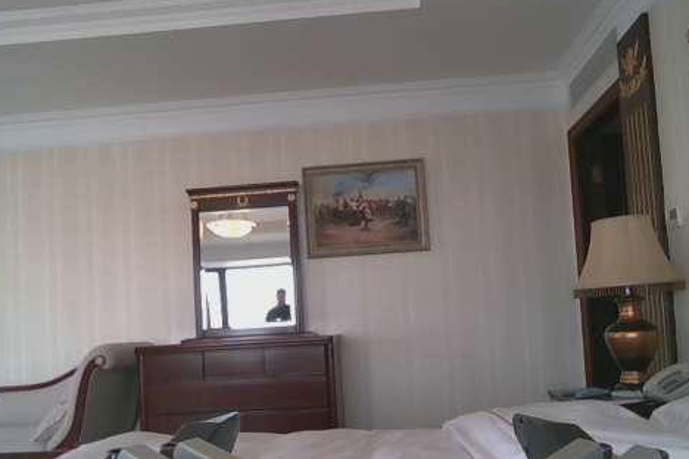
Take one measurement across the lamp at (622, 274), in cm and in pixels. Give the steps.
Physical size ≈ 56.1 cm
Opposite edges: (598, 221), (656, 347)
Size in the image = √((656 − 598)² + (347 − 221)²) = 139 px
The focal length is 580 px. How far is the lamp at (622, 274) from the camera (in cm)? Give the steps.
Depth = focal length × physical size ÷ size in the image = 580 × 56.1 ÷ 139 = 234.1 cm
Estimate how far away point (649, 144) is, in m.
2.539
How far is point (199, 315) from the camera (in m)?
3.692
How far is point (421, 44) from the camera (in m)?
3.212
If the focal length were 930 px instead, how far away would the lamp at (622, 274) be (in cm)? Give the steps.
Depth = focal length × physical size ÷ size in the image = 930 × 56.1 ÷ 139 = 375.3 cm
